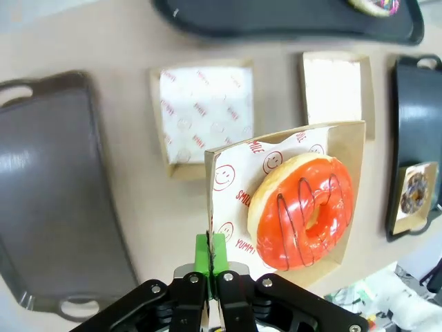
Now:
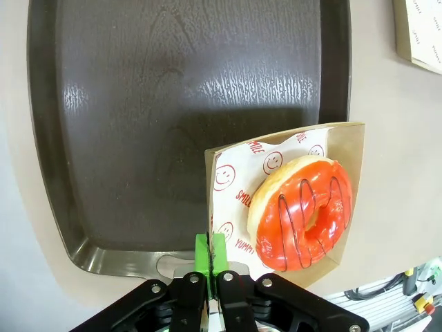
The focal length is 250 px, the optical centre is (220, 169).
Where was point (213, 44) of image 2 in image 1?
[44, 196]
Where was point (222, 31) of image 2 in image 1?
[47, 188]
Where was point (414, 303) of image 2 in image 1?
hidden
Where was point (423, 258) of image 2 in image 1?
hidden
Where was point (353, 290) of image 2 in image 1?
hidden
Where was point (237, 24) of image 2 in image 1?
[52, 182]
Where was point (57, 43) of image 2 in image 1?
out of view
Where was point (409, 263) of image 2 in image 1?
hidden
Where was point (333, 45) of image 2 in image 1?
[106, 184]
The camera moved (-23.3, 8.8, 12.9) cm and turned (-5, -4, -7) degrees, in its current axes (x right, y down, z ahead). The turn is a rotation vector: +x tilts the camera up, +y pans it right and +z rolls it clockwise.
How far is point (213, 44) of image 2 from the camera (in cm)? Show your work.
Match in image 1: (44, 196)
Lens distortion: too large to triangulate
Depth by eye ~ 19.5 cm
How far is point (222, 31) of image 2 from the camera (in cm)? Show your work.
Match in image 1: (47, 188)
Lens distortion: too large to triangulate
Depth by eye ~ 19.2 cm
